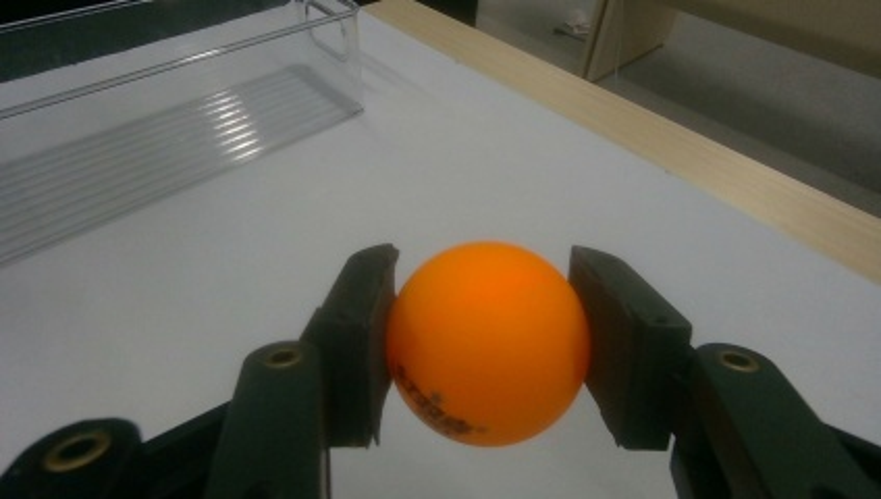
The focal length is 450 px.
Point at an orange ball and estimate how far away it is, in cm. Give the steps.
Position in the image: (487, 337)
Edge pixels: (488, 244), (488, 445)
Span in the image = 445 - 244 = 201 px
Physical span ~ 3.6 cm
Distance from the camera = focal length * physical span / span in the image = 450 * 3.6 / 201 = 8.1 cm
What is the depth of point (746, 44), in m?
1.978
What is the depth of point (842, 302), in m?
0.233
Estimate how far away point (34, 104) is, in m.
0.201
